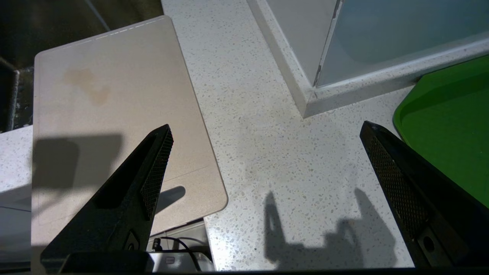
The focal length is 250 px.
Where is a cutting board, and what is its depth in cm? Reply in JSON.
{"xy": [115, 115], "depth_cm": 38.0}
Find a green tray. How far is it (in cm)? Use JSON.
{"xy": [447, 126], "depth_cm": 33.7}
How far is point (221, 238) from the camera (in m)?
0.294
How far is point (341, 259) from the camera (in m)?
0.277
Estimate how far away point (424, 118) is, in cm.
34.5
